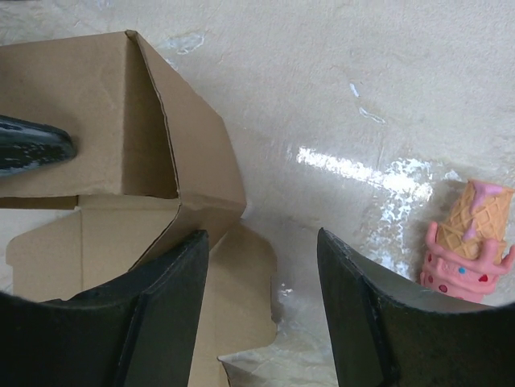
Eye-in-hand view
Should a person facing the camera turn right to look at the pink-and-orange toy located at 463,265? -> No.
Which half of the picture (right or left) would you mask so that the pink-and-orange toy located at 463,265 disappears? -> Right.
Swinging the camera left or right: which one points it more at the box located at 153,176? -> Left.
